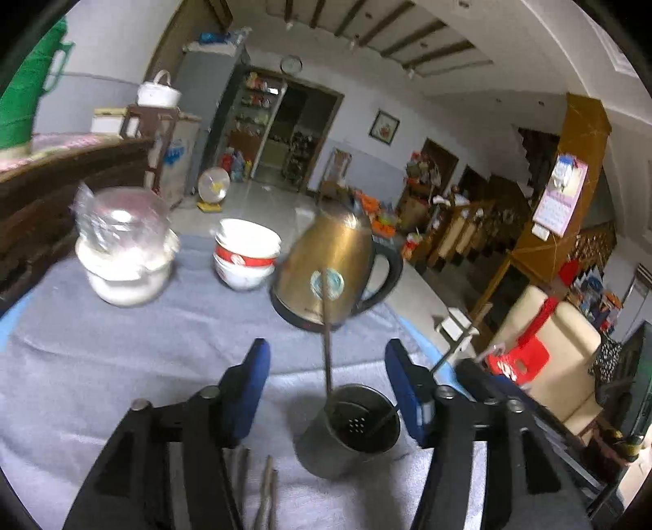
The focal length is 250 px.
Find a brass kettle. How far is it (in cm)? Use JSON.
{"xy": [338, 245], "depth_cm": 38.4}
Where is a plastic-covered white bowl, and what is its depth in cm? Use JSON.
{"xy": [238, 277], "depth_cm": 41.3}
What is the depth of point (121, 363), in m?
0.227
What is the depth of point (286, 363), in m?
0.356
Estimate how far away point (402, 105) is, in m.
3.708
